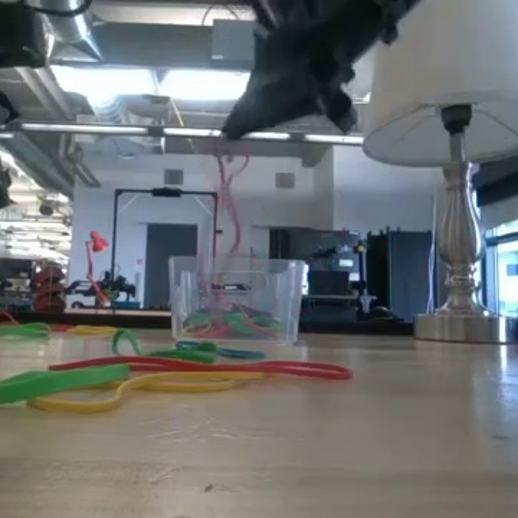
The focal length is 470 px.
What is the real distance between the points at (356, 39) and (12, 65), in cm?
25.6
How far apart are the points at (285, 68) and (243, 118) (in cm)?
5.3
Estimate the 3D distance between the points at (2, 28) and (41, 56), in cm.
3.2
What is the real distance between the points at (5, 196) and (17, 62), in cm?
10.1
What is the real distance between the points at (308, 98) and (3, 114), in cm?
23.6
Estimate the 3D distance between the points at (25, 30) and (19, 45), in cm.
1.1
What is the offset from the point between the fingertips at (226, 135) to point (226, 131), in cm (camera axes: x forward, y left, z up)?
-0.5, 0.0, 0.2
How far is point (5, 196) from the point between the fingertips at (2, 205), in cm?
0.9
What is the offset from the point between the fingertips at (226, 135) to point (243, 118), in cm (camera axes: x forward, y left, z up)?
-1.6, -1.3, 0.9
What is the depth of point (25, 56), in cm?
34.0
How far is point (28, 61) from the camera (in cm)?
35.1
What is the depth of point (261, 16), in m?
0.402
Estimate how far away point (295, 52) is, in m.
0.327
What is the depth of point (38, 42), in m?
0.331
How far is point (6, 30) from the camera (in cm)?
31.4
